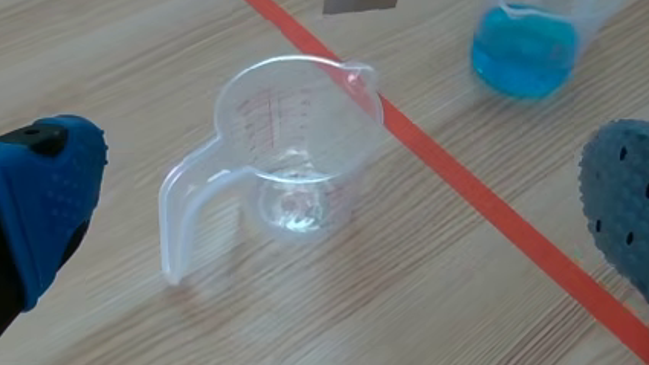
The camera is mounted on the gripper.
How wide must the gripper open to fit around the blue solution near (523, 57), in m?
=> Roughly 0.073 meters.
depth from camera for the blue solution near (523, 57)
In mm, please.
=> Estimated at 428 millimeters.
